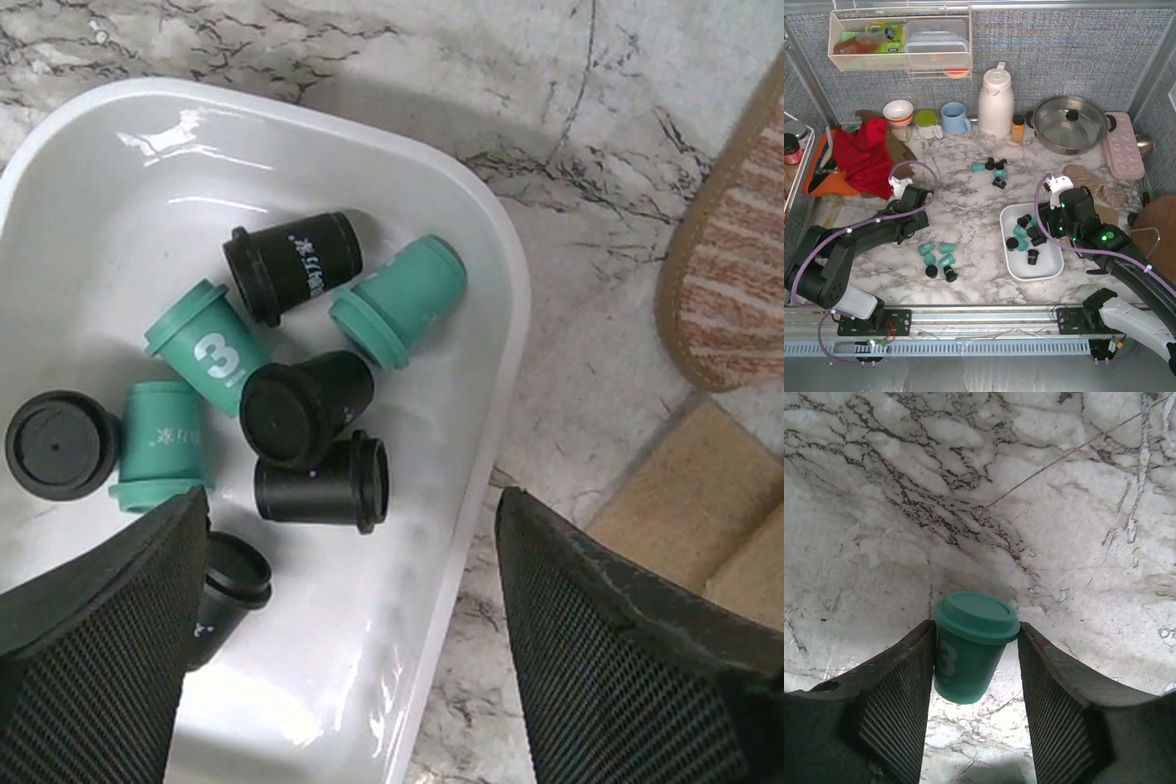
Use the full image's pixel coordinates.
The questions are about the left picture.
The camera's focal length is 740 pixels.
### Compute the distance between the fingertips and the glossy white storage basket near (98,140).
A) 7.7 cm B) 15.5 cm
B

